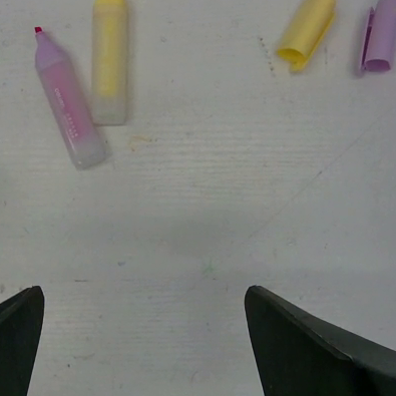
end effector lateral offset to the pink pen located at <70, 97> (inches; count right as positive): -2.0
